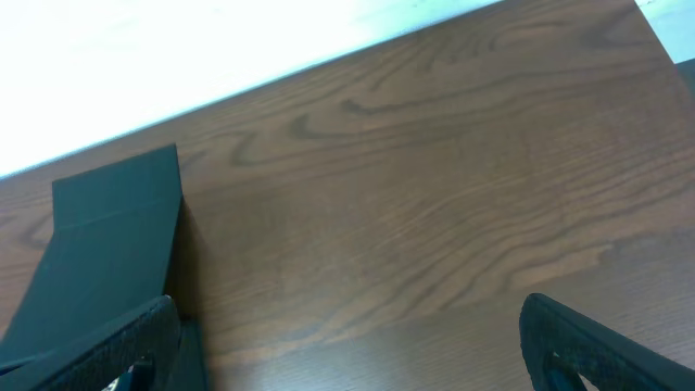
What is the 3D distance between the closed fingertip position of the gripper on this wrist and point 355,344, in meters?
0.339

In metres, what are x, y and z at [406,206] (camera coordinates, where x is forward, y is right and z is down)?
(0.428, 0.076, 0.016)

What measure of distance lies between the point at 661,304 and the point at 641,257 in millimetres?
49

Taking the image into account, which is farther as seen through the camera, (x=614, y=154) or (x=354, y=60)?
(x=354, y=60)

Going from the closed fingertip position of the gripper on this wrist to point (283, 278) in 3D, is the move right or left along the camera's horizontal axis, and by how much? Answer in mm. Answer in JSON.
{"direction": "left", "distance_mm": 74}

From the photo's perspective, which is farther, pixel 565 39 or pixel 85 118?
pixel 85 118

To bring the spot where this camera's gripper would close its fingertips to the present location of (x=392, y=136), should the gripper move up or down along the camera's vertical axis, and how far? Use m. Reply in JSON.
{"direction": "up", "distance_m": 0.108}

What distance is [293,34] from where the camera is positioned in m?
0.435

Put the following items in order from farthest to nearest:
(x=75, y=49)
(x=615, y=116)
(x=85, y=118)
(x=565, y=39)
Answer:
(x=85, y=118)
(x=565, y=39)
(x=615, y=116)
(x=75, y=49)

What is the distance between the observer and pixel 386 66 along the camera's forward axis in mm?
472

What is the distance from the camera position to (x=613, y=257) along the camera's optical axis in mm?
381

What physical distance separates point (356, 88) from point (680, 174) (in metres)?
0.386

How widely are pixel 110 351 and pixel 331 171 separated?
388 mm

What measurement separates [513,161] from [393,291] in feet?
0.690

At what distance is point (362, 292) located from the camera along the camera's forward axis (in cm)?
41.5

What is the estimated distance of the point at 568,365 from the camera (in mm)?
74

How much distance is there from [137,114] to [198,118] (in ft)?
0.276

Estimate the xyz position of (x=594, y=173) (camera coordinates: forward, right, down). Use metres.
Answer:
(0.402, 0.289, -0.024)

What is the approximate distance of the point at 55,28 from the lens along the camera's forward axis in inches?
13.89

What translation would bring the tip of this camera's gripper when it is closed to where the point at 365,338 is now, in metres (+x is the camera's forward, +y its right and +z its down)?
(0.309, 0.025, 0.131)

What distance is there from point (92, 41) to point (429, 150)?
1.305 ft

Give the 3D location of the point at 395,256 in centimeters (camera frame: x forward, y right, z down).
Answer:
(41.8, 6.1, 7.5)

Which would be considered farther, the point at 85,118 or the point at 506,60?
the point at 85,118

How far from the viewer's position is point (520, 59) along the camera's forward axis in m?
0.445

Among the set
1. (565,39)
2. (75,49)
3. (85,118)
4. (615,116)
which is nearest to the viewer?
(75,49)

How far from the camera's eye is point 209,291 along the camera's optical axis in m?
0.445

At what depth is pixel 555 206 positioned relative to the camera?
1.318 ft
